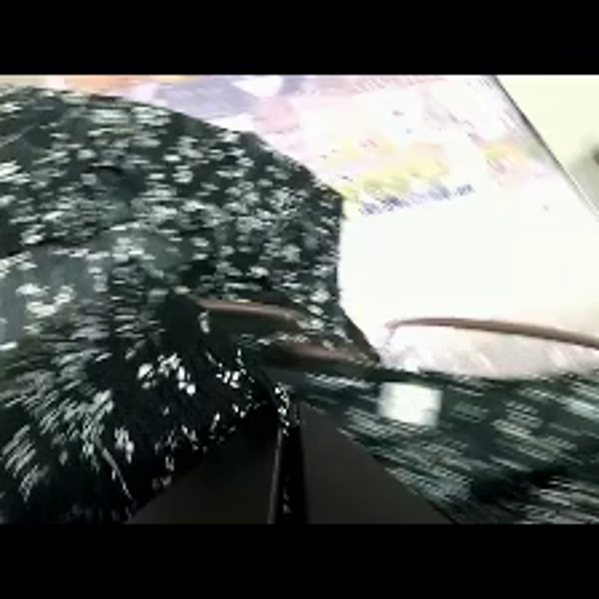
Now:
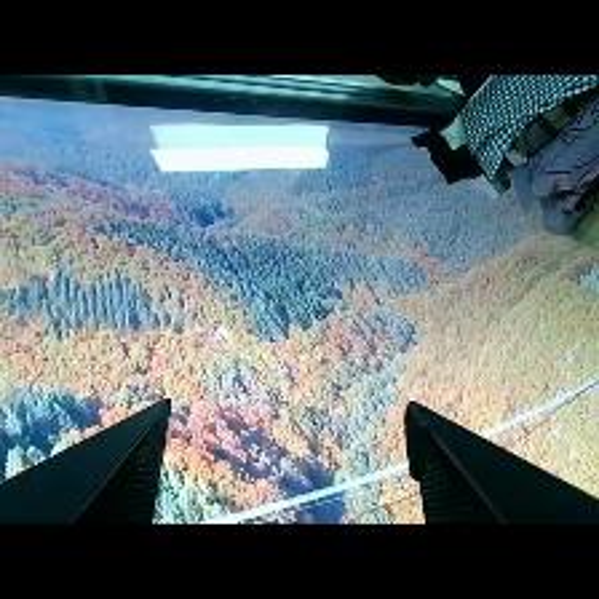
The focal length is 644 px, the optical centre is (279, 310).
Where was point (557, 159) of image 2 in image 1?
out of view
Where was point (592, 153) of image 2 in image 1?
out of view
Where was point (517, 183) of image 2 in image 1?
out of view
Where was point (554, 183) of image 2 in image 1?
out of view
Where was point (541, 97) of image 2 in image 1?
out of view
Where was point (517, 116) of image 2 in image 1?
out of view
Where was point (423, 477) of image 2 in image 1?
on the gripper
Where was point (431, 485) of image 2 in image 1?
on the gripper
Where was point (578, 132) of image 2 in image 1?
out of view
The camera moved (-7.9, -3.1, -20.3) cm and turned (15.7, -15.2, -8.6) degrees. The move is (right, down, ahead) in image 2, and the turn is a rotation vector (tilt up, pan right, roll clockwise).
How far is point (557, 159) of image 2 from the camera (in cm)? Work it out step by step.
Match in image 1: out of view, so can't triangulate
Estimated depth ≈ 88.7 cm
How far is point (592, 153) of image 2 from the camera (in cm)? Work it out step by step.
Match in image 1: out of view, so can't triangulate
Estimated depth ≈ 86.2 cm
